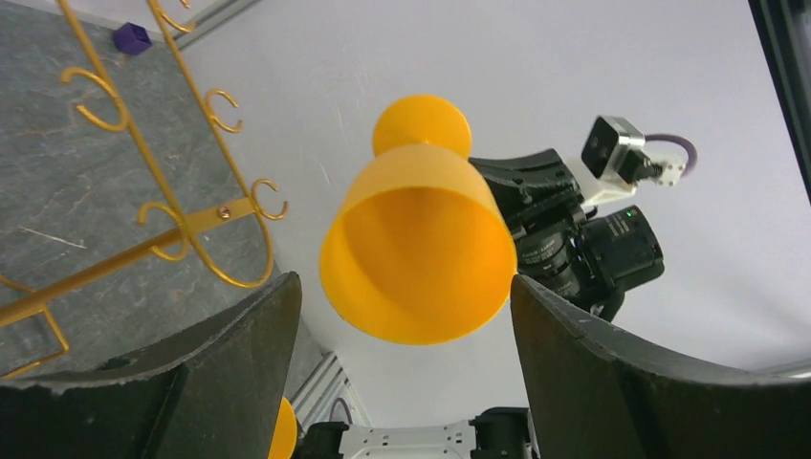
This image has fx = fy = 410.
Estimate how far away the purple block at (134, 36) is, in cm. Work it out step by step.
Physical span ≈ 5.3 cm
Edge pixels: (115, 46), (145, 31)
Apparent span = √((145 - 115)² + (46 - 31)²) = 34 px
Depth = focal length · physical span / apparent span = 410 · 5.3 / 34 = 63.9 cm
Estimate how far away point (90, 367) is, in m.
0.470
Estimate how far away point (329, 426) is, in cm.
61.2
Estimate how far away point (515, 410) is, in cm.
57.8
